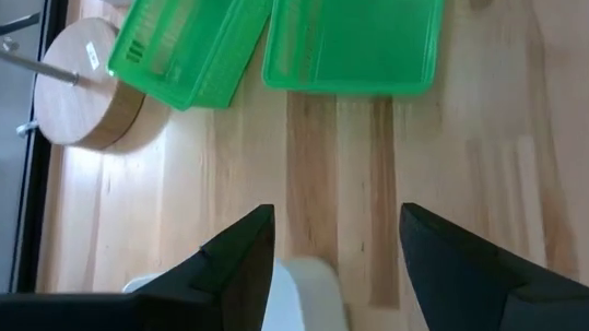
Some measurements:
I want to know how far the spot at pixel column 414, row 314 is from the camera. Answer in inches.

Its depth is about 9.4 inches.

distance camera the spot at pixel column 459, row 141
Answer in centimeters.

Roughly 23.9 centimeters from the viewpoint.

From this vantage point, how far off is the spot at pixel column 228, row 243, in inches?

Roughly 3.1 inches from the viewpoint.

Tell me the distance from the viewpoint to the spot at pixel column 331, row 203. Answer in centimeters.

Its depth is about 27.4 centimeters.

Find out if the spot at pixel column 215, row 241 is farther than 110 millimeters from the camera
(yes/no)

no

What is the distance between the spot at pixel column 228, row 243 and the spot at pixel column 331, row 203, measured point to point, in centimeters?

Somewhere around 20.1 centimeters.

